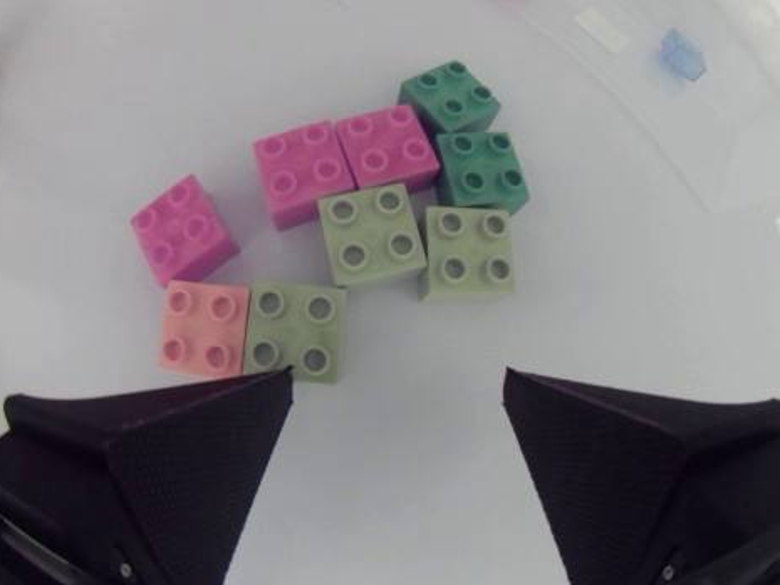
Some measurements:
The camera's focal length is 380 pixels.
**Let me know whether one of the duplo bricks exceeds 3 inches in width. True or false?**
False.

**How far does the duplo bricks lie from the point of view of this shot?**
Roughly 5.0 inches.

